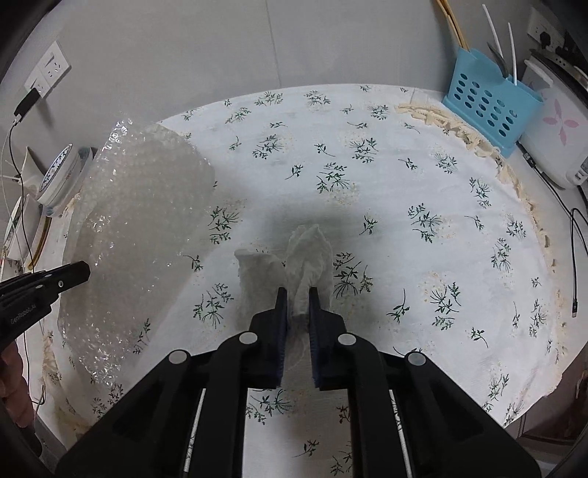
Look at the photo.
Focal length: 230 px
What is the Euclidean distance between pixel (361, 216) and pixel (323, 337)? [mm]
164 mm
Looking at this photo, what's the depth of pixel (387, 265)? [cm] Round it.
20 cm
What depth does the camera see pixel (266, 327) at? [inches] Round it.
3 in
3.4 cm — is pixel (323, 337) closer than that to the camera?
Nope
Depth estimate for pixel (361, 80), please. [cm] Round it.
32 cm
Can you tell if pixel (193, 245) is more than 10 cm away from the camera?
Yep
